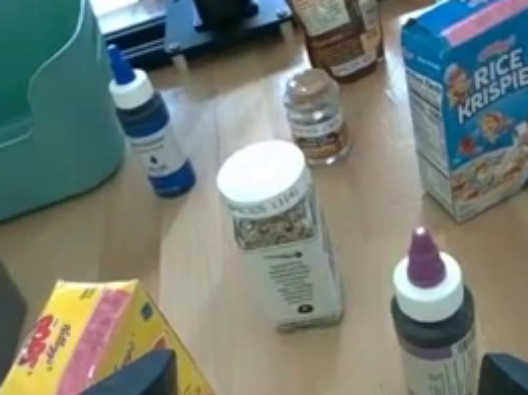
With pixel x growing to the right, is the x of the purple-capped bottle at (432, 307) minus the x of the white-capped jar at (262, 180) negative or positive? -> Positive
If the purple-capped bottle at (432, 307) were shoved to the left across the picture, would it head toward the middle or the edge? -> The middle
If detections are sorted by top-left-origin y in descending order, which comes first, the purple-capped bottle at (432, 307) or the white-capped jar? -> The purple-capped bottle
